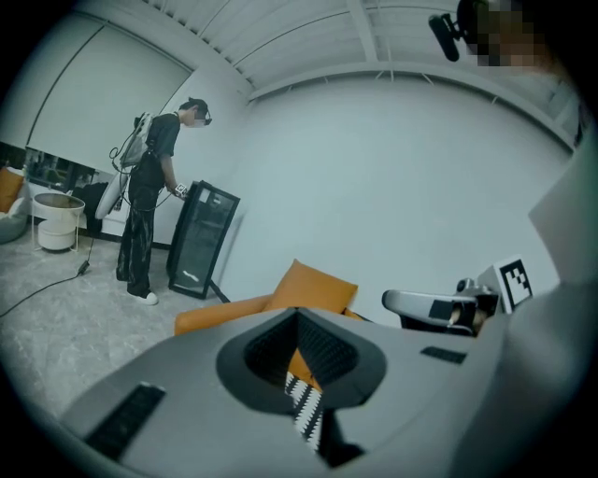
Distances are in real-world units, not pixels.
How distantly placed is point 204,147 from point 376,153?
2.030 m

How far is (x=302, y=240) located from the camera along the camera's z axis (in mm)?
950

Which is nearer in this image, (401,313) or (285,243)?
(401,313)

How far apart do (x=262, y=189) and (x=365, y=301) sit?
3.924 feet

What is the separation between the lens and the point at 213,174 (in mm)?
1663

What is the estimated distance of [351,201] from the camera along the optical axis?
2.701 feet

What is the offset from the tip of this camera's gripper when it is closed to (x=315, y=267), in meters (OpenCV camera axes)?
(0.097, 0.124, 0.759)

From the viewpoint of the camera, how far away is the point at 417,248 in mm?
606

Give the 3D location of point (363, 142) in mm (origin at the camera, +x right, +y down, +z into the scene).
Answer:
(463, -690, 830)

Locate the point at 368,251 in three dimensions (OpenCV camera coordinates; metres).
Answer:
(0.387, 0.069, 0.731)

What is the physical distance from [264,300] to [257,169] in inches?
48.31

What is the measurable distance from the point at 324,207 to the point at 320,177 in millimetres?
242

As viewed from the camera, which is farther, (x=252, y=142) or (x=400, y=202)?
(x=252, y=142)

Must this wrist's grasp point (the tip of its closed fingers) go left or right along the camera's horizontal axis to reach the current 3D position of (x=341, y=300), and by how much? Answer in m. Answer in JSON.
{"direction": "right", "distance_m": 0.198}

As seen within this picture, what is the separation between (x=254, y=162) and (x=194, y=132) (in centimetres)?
105.9

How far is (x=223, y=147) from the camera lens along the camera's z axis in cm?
164.4

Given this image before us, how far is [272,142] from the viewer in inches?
50.97

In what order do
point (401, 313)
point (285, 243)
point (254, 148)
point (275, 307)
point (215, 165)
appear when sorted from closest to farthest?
point (401, 313), point (275, 307), point (285, 243), point (254, 148), point (215, 165)

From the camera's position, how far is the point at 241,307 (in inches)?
22.41

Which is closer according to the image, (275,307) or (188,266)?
(275,307)

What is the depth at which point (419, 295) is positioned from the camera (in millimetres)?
117

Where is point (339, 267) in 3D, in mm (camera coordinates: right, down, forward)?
(240, 166, 797)

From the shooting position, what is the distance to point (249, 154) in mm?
1449

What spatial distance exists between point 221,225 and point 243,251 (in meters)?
0.305

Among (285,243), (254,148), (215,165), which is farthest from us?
(215,165)

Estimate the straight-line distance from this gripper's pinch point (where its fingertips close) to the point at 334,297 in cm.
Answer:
60.0

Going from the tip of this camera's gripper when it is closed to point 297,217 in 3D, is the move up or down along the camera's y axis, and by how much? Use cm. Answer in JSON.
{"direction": "up", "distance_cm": 20.6}
